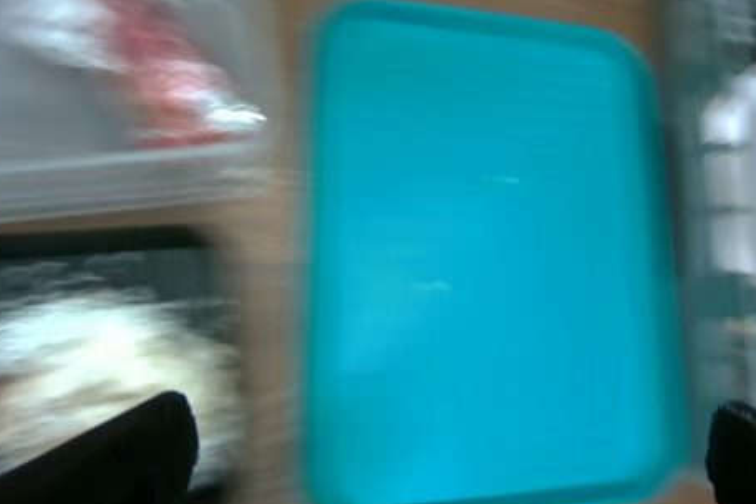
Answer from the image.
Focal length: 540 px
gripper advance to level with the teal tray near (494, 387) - 26.1 cm
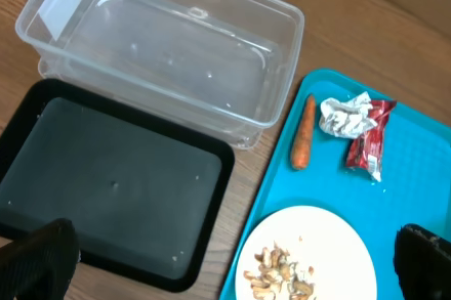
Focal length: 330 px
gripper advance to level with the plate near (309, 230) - 27.1 cm
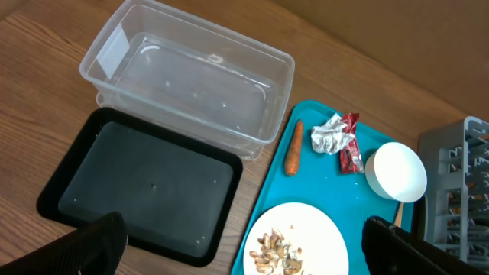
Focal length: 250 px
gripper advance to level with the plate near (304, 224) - 26.8 cm
